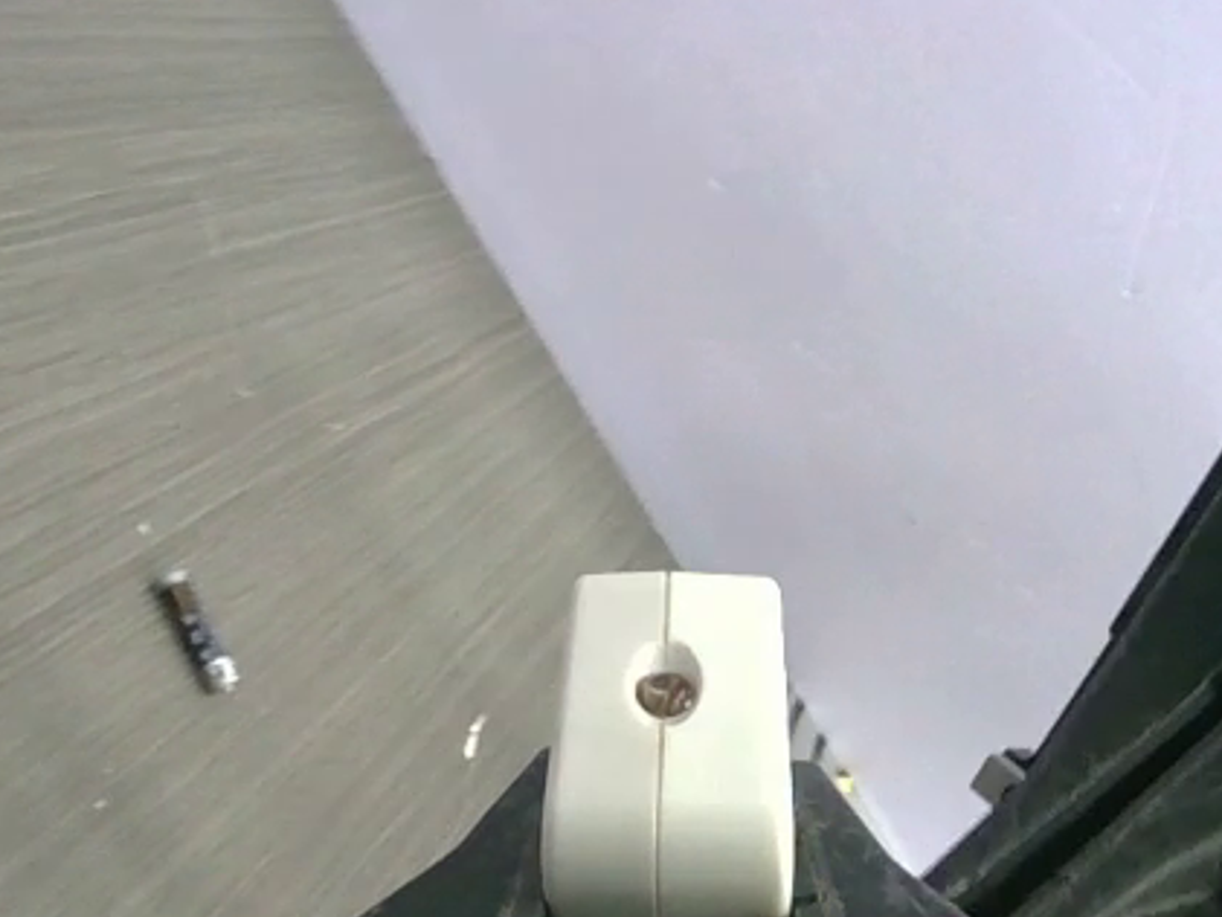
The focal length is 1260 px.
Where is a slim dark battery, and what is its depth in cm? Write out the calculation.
Position in the image: (172, 590)
Opposite edges: (168, 573), (228, 693)
Apparent span = √((228 − 168)² + (693 − 573)²) = 134 px
True span ≈ 4.5 cm
Distance from the camera = focal length × true span / apparent span = 1260 × 4.5 / 134 = 42.3 cm
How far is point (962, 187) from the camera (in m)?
0.693
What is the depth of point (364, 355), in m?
0.585
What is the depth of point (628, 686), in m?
0.109
